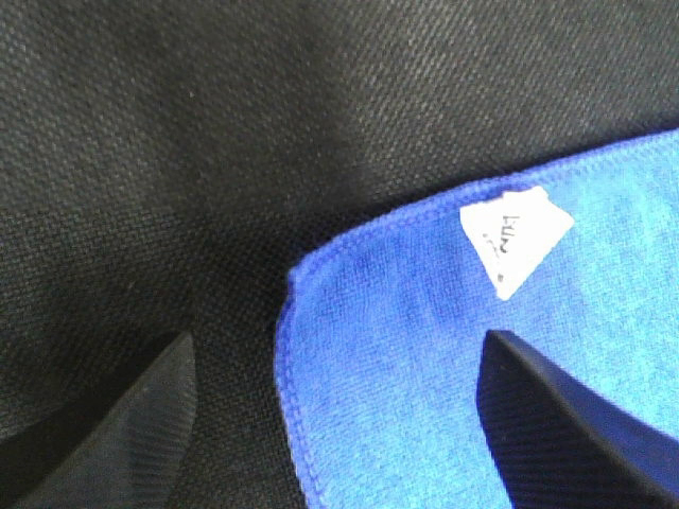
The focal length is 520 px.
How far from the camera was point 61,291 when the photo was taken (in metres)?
0.11

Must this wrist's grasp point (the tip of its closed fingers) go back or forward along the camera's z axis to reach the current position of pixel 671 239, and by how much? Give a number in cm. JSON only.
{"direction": "forward", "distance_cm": 2.9}

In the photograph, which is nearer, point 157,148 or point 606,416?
point 606,416

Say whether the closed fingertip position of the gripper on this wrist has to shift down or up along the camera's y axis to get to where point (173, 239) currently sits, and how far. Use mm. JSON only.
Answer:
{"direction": "up", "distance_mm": 30}

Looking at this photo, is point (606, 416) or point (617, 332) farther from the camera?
point (617, 332)

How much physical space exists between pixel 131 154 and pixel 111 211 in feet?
0.04

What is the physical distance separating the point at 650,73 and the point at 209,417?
14.5 cm

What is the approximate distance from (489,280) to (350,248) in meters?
0.04

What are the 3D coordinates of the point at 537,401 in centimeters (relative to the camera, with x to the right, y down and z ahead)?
(3.5, 3.0, 9.2)

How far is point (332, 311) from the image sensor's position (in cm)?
12.8

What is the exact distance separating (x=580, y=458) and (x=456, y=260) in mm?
63

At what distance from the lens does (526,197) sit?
0.14 metres

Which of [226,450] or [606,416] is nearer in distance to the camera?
[606,416]

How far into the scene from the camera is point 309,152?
12.3cm

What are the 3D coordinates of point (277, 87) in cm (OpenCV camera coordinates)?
(-1.4, -3.3, 12.0)

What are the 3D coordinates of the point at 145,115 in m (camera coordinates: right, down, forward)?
(-0.042, -0.025, 0.114)

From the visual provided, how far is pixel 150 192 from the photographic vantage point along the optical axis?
0.380ft

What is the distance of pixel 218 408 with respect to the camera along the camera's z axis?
0.407 ft

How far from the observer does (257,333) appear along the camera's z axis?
0.12 m

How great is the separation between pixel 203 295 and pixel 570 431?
79 mm

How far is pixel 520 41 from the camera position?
13.3cm

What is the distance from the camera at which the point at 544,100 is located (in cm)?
13.7

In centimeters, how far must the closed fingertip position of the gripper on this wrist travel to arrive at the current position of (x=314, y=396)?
1.3

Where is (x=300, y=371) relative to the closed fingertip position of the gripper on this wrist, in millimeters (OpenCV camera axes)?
(-9, 2, 6)

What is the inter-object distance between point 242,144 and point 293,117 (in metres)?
0.01
